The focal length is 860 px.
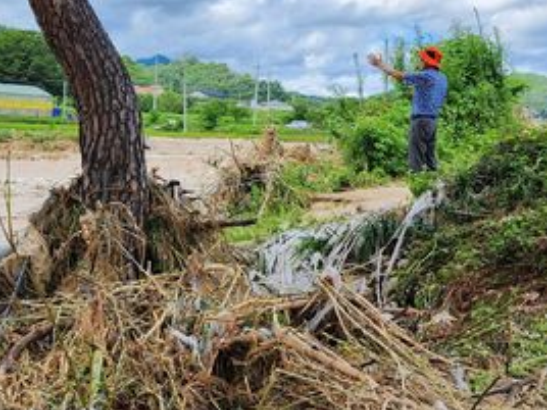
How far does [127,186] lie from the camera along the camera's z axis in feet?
17.3

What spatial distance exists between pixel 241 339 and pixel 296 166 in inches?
443

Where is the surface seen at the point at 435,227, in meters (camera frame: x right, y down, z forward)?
(0.90, 0.13, 4.90)

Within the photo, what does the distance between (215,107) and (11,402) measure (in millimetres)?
66577

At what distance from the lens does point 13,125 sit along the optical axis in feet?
157

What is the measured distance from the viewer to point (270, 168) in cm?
1250

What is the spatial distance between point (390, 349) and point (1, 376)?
3.95 ft

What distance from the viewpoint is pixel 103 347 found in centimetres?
252

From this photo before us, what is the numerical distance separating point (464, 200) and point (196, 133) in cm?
4885

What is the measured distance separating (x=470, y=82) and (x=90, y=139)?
11035 millimetres

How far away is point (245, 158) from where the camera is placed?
540 inches

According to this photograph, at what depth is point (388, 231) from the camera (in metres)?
5.08

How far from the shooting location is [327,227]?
582 centimetres

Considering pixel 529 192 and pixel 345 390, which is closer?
pixel 345 390

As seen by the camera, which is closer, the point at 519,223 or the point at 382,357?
the point at 382,357

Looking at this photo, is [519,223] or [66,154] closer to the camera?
[519,223]

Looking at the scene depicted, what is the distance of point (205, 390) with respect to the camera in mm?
2489

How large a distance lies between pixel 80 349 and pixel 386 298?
1951mm

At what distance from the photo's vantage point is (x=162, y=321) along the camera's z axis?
2721 mm

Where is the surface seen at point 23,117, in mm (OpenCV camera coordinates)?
(-18688, -6527, 62803)

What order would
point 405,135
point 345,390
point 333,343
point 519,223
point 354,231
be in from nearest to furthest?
point 345,390 → point 333,343 → point 519,223 → point 354,231 → point 405,135

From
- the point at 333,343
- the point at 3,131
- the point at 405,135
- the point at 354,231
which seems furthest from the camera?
the point at 3,131

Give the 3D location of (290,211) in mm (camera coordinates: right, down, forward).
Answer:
(190, 81, 10289)
